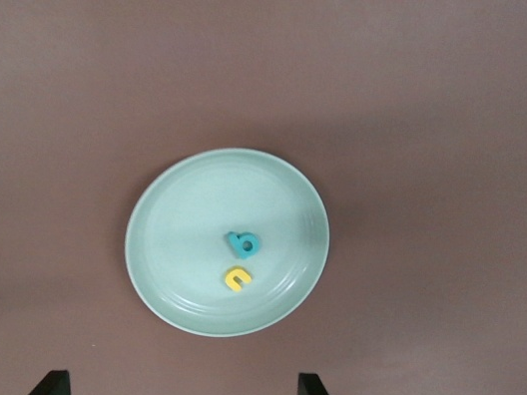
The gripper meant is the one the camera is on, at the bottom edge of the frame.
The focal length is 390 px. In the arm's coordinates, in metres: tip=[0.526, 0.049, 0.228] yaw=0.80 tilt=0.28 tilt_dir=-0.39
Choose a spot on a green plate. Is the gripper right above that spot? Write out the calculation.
Green plate: at (218, 194)
Where the gripper would land: (174, 218)
Error right in the picture ≈ 0.043 m
Error up in the picture ≈ 0.022 m
Picture right, in the arm's axes = (cos(yaw), sin(yaw)) = (cos(0.80), sin(0.80)) = (0.697, 0.717)
Picture up, in the arm's axes = (-sin(yaw), cos(yaw)) = (-0.717, 0.697)
Move = error right × picture right + error up × picture up = 0.043 × (0.697, 0.717) + 0.022 × (-0.717, 0.697) = (0.014, 0.046) m
Target = tip + move = (0.526, 0.049) + (0.014, 0.046) = (0.540, 0.095) m
Distance to move = √(0.014² + 0.046²) = 0.048 m
Lined up (within 0.02 m)? 0.048 ≥ 0.02, so no
